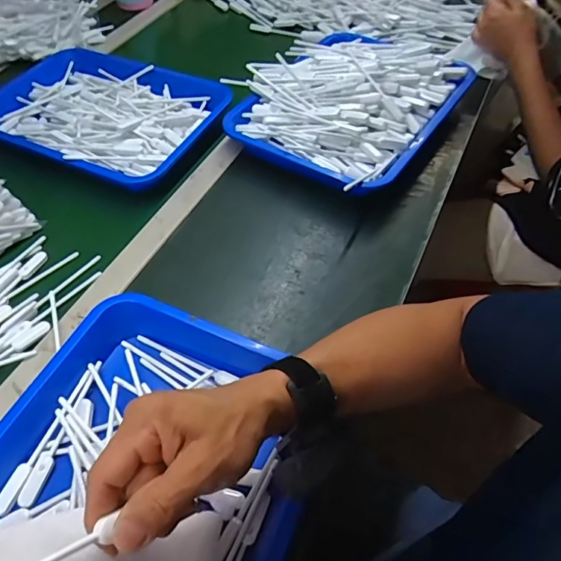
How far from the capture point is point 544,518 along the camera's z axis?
0.269 meters

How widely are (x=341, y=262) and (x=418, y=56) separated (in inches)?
16.55

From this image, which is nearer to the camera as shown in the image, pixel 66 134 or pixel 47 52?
pixel 66 134

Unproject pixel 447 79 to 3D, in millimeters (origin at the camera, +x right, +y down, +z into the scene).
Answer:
(263, -320, 781)

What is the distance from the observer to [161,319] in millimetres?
480

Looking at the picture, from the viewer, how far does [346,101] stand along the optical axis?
0.702 metres

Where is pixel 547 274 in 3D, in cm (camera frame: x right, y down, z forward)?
(47.3, -0.9, 88.9)

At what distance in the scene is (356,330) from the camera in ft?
1.319

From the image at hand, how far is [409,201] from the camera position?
0.662 meters

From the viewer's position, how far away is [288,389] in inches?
13.46

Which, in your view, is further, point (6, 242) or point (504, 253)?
point (504, 253)

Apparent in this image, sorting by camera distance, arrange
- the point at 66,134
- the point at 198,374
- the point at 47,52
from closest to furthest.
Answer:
1. the point at 198,374
2. the point at 66,134
3. the point at 47,52

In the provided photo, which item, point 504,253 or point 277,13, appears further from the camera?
point 277,13

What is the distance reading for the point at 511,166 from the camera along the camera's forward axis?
94.6 centimetres

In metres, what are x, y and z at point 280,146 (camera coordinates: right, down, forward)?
(-0.001, -0.189, 0.667)

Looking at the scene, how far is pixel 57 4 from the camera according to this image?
2.843 feet

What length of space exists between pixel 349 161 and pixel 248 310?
0.893 feet

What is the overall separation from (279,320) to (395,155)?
0.312 m

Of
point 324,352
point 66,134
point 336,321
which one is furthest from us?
point 66,134

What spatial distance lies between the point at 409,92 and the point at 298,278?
0.369 metres

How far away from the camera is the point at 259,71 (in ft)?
2.401

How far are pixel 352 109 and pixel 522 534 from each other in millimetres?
576

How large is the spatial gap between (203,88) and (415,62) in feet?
1.111
